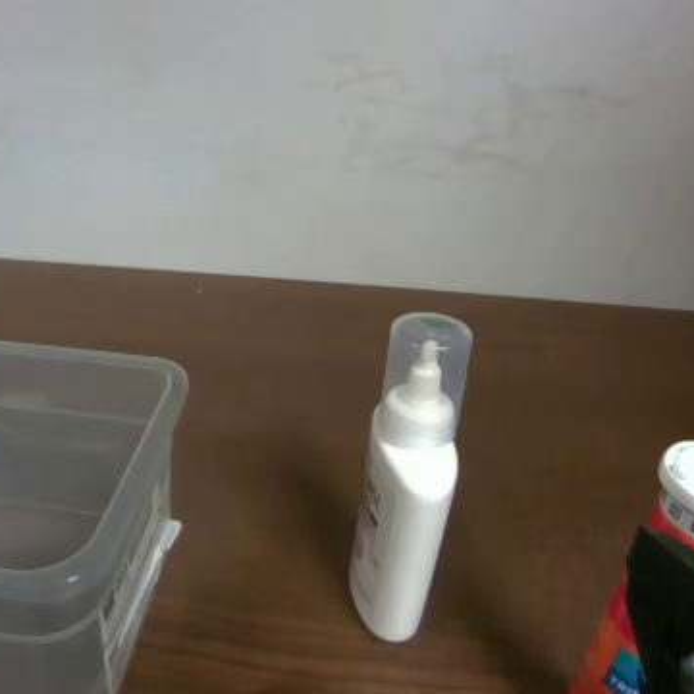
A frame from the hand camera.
### right or left: gripper position relative to the bottle at (413, 480) in the photo?
left

### Measured from the camera, is the bottle at (413, 480) closer or farther than the tube at (617, 642)?
farther

### On which side of the gripper's jaws does the tube at (617, 642) appear in the photo, left or right?
right

